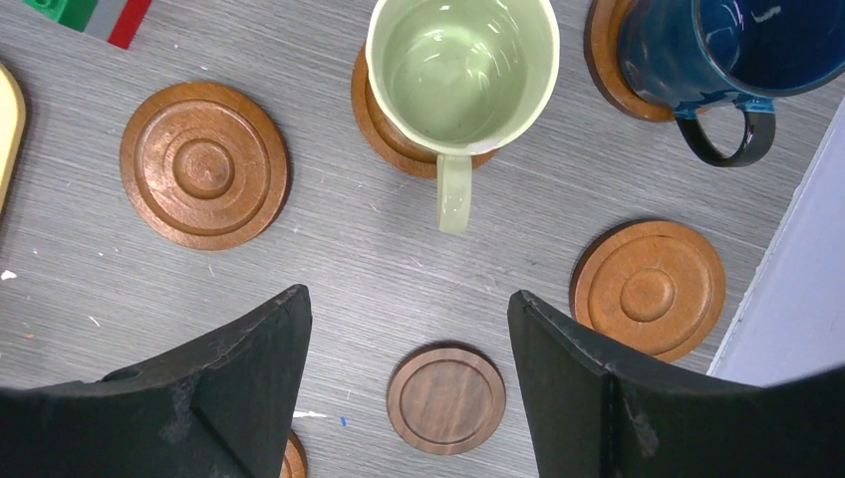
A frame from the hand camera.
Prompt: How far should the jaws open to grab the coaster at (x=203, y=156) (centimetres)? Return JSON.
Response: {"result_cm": 10.9}

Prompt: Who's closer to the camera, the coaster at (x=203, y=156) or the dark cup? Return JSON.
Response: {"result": "dark cup"}

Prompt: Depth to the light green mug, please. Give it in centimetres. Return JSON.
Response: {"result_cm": 27.2}

